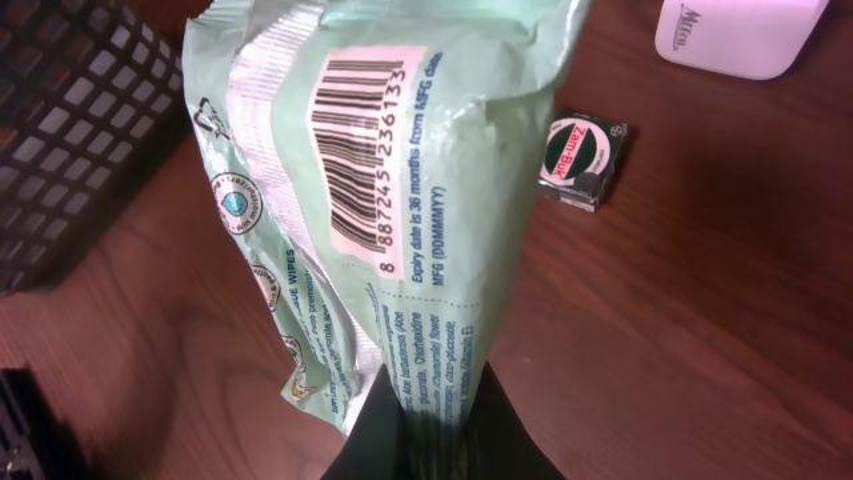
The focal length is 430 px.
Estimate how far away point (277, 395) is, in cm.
36.3
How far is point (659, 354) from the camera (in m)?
0.28
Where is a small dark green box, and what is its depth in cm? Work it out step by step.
Position in the image: (584, 159)
Edge pixels: (566, 200), (593, 118)
Size in pixels = √((593 − 566)² + (200 − 118)²) = 86 px
True size ≈ 6.4 cm
Depth = focal length × true size ÷ size in pixels = 430 × 6.4 ÷ 86 = 32.0 cm
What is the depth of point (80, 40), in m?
0.39
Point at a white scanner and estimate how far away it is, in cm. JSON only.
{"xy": [733, 32], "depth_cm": 29.0}
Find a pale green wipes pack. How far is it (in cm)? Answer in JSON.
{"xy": [387, 187], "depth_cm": 6.0}
